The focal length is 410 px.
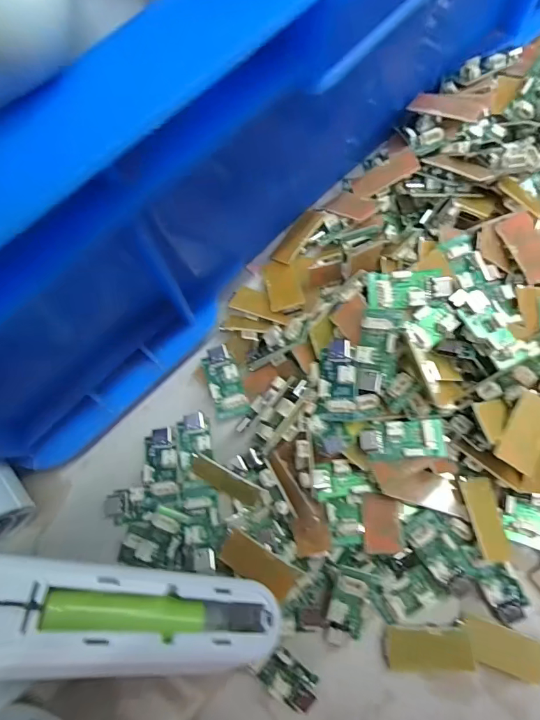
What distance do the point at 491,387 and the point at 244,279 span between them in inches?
4.56

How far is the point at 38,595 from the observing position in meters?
0.105

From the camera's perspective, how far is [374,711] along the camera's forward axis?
0.484ft

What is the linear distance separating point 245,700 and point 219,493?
0.078 metres

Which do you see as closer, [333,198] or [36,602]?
[36,602]

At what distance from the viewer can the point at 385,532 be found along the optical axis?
0.517 feet

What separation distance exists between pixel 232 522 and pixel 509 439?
112 mm

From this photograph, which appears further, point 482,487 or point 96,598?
point 482,487

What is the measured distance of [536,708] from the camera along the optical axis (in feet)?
0.474

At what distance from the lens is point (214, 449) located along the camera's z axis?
177mm

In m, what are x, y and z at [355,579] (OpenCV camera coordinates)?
(0.032, 0.083, 0.149)

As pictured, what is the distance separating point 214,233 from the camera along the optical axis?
171 mm

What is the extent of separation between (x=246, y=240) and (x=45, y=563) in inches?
5.84

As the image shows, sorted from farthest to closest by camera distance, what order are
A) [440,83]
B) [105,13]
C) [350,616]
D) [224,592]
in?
[440,83], [350,616], [224,592], [105,13]

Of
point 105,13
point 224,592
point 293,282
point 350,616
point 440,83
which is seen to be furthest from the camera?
point 440,83

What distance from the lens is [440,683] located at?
148mm

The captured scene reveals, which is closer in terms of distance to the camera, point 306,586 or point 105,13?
point 105,13

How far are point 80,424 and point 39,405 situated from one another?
19 millimetres

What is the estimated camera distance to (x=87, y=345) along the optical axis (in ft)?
0.511

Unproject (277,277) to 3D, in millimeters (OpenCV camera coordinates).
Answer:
(3, -38, 190)

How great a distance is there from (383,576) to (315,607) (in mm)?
30

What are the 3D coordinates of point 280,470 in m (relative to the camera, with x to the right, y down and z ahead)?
(0.004, 0.045, 0.163)

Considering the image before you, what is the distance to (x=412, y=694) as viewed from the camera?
0.149m
